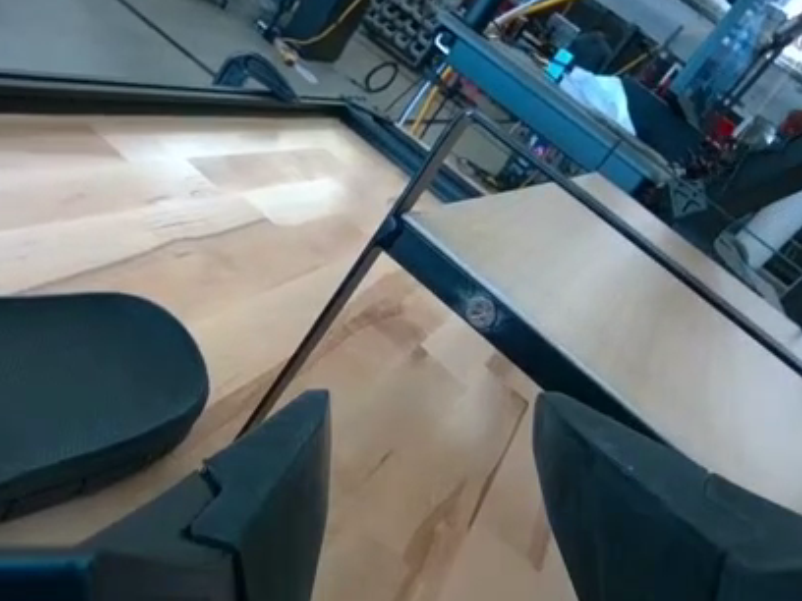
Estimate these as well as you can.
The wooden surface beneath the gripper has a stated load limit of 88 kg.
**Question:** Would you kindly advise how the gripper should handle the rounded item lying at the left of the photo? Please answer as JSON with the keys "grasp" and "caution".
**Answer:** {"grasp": "Close the fingers gently across its narrower width, then lift slowly", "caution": "Keep clear of the metal frame nearby and avoid scraping the surface beneath"}

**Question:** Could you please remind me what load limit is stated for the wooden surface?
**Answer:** The stated load limit of the wooden surface is 88 kg.

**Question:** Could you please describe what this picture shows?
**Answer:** A gripper reaches over a wooden surface holding a dark rounded item and a metal-framed piece with a pale wood-look panel, with a cluttered workshop behind.

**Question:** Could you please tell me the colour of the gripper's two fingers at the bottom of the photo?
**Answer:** Black or dark grey

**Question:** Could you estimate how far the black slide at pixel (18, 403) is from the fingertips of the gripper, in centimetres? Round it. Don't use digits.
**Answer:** fifteen centimetres

